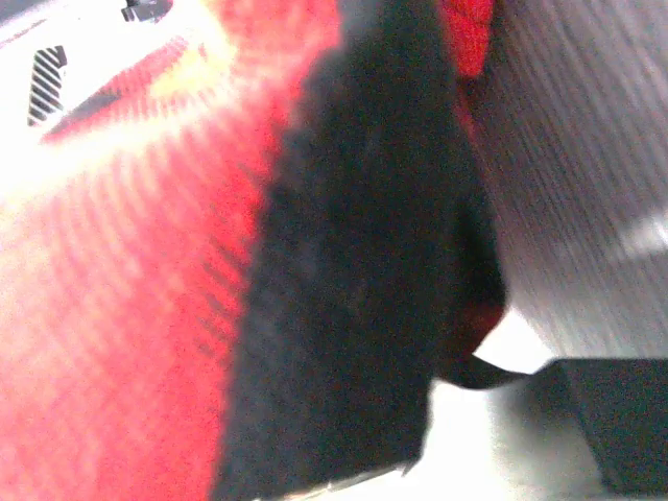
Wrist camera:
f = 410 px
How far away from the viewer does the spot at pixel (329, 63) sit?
About 6.6 cm.
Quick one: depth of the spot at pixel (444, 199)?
About 7.5 cm.
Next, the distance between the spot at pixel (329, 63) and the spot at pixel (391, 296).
About 4.0 cm.
